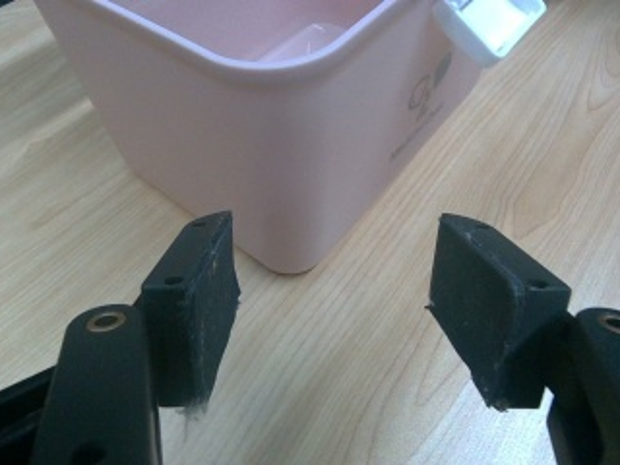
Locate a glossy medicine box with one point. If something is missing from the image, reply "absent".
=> absent
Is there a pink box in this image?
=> Yes.
